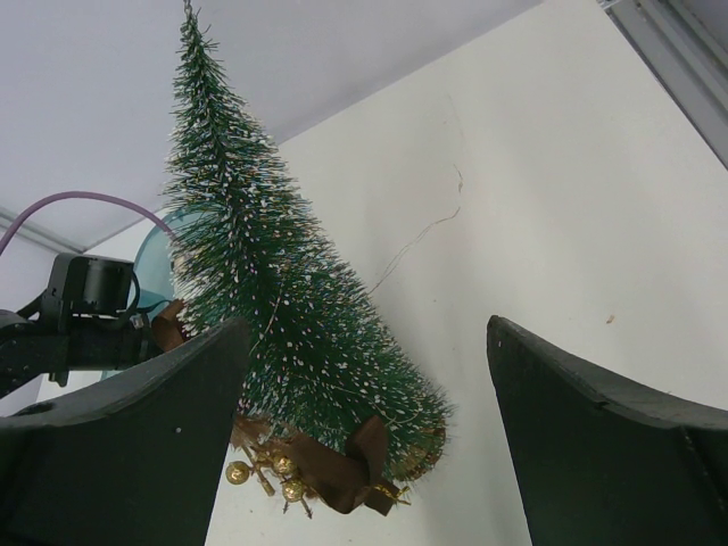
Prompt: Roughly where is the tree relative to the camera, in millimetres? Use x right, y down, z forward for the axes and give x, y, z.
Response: [-20, 49, 231]

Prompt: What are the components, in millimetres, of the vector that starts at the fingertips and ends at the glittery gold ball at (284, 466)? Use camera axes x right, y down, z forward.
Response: [-44, 85, 85]

